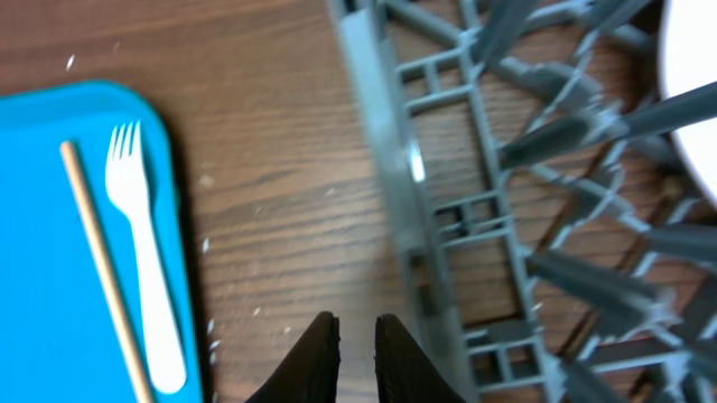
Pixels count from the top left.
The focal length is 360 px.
1. With respect to the gripper's fingertips, which is farther: the teal tray at (61, 356) or the thin wooden stick at (103, 263)?
teal tray
2. Can you tell me which way the gripper should slide sideways to avoid the white plastic fork at (126, 178)?
right
3. Looking at the frame, which way is the white plastic fork at (126, 178) from the thin wooden stick at (103, 263), up or down?
up
